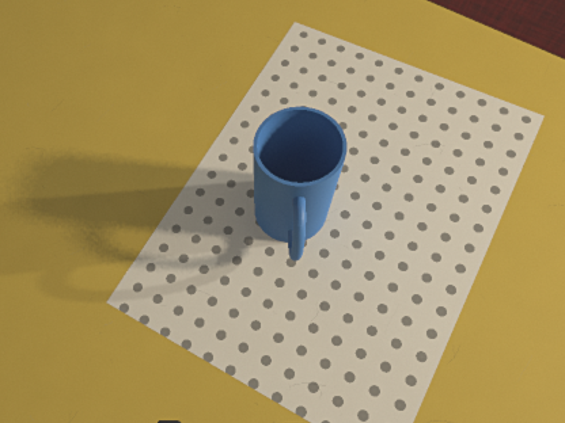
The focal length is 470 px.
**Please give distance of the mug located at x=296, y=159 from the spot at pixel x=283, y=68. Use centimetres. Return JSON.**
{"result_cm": 14.9}

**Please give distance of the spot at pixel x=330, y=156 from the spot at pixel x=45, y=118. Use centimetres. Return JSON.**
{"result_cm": 32.5}

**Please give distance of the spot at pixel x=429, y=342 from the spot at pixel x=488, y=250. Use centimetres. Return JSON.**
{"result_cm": 10.8}

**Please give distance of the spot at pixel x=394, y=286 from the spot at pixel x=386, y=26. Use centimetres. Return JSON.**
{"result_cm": 31.3}

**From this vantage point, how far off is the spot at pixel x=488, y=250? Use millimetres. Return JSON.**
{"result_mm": 466}

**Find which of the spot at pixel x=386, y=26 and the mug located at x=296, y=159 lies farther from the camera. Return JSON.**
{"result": "spot at pixel x=386, y=26"}

